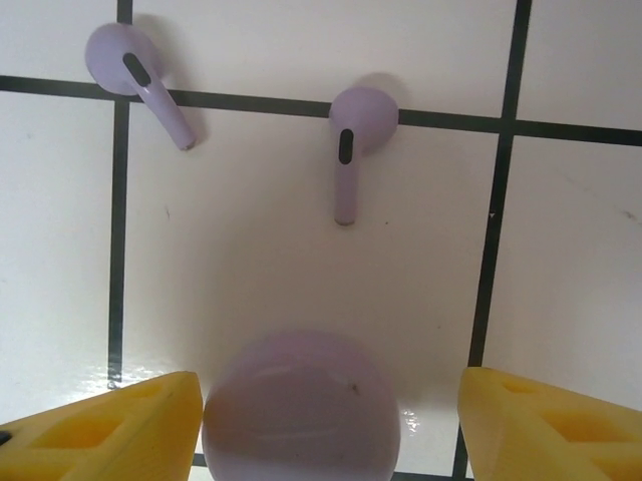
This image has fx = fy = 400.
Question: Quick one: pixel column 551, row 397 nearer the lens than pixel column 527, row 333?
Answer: Yes.

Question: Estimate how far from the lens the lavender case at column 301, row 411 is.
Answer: About 9 centimetres.

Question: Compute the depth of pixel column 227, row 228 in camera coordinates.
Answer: About 10 centimetres.

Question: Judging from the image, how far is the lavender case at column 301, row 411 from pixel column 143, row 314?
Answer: About 5 centimetres.

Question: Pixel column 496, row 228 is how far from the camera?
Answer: About 10 centimetres.

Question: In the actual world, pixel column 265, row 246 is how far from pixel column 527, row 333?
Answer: About 7 centimetres.

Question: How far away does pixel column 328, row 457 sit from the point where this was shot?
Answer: About 9 centimetres.

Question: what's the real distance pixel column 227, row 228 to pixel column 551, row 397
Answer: About 8 centimetres.

